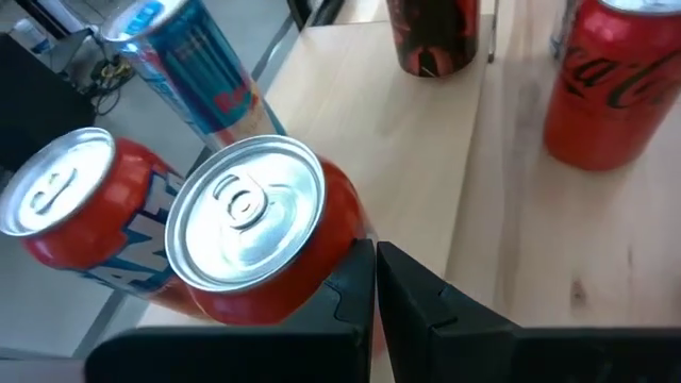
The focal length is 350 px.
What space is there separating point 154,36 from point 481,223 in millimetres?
235

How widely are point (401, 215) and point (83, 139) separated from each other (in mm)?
175

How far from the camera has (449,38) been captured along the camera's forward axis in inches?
9.62

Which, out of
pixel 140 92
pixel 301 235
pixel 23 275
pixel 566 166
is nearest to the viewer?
pixel 301 235

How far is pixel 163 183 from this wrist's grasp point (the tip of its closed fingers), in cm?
10.6

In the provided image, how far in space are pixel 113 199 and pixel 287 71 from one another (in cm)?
24.6

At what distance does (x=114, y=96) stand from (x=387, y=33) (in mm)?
2506

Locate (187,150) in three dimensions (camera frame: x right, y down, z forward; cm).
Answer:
(-79.0, -22.3, 174.2)

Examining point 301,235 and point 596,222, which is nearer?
point 301,235

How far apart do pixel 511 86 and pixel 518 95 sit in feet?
0.041

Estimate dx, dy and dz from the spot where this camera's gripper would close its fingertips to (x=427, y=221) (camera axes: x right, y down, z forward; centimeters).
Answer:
(4.3, -0.2, 10.9)

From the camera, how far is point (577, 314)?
0.207 meters

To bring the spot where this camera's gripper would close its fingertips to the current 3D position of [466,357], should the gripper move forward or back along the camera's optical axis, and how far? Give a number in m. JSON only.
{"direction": "back", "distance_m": 0.064}

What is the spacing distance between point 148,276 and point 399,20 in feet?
0.738

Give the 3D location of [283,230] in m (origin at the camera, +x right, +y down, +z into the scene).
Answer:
(-0.017, 0.010, 0.100)

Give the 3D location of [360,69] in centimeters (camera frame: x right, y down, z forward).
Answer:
(1.5, -11.4, 31.3)

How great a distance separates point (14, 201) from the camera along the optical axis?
0.143m

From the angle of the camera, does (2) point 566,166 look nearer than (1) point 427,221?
No

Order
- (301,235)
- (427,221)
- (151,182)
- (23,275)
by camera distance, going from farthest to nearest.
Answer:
(23,275), (427,221), (151,182), (301,235)

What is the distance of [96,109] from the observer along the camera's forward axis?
7.248 feet

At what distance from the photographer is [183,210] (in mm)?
113

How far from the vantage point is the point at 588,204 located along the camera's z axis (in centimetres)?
23.8

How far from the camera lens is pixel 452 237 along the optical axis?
21.1cm

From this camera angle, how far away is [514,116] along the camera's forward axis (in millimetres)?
294

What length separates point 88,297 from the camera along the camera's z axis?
1443 mm

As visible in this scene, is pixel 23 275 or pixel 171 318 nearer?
pixel 171 318

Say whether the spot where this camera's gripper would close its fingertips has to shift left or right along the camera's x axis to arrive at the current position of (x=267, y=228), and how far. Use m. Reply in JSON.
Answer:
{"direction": "left", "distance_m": 0.032}
